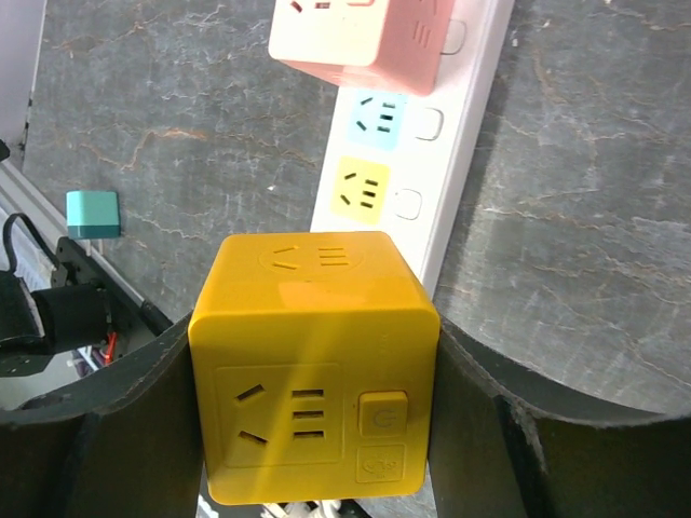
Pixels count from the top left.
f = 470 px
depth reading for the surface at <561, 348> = 24 centimeters
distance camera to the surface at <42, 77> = 50 centimeters
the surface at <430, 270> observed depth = 26 centimeters
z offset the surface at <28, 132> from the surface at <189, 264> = 13 centimeters
